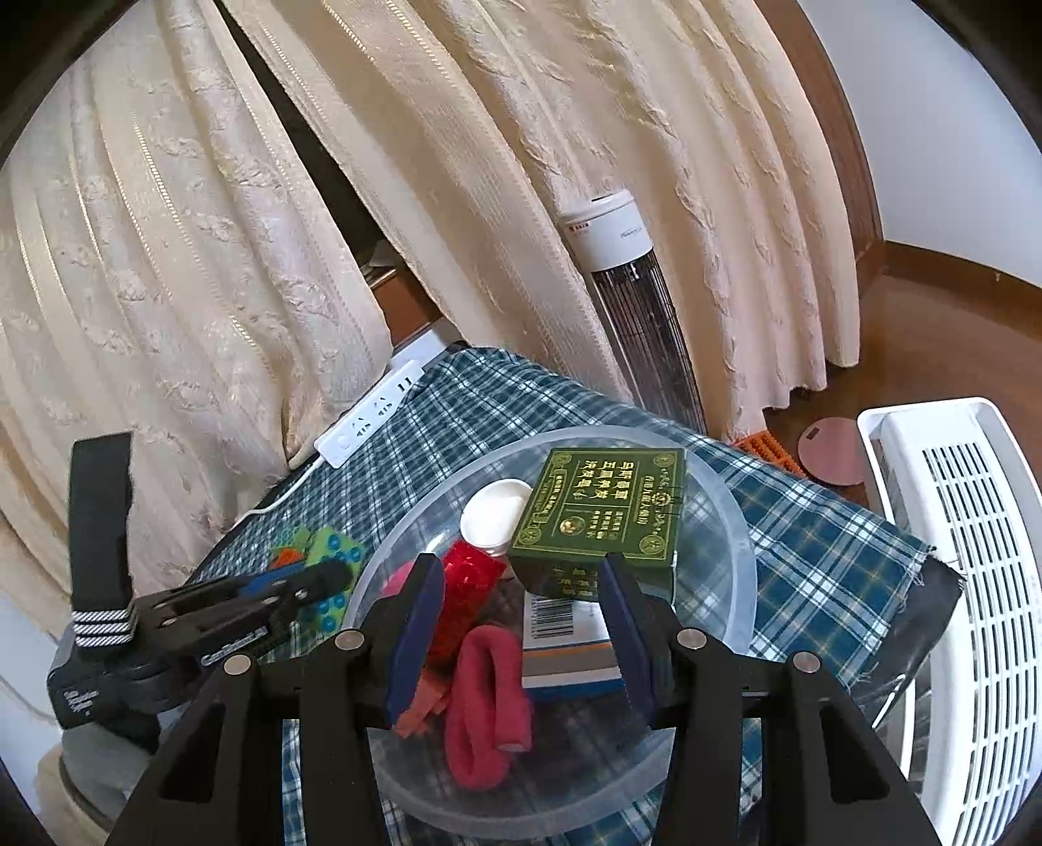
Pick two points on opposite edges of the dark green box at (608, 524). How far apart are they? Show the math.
True size ≈ 6.4 cm
Edges: (518, 523), (678, 525)
Size in pixels = √((678 − 518)² + (525 − 523)²) = 160 px
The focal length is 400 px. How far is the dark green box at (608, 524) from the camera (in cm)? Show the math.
Depth = focal length × true size ÷ size in pixels = 400 × 6.4 ÷ 160 = 16.0 cm
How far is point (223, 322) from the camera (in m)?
0.43
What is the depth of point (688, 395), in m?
0.71
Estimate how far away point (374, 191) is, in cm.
45.8
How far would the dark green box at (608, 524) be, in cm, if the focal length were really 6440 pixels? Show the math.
Depth = focal length × true size ÷ size in pixels = 6440 × 6.4 ÷ 160 = 257.6 cm
